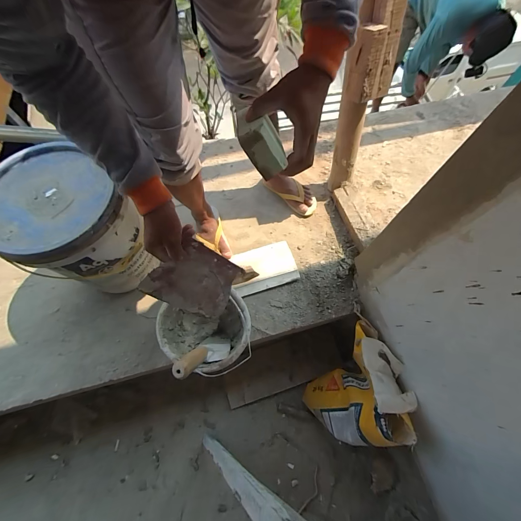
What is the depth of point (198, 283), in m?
0.482
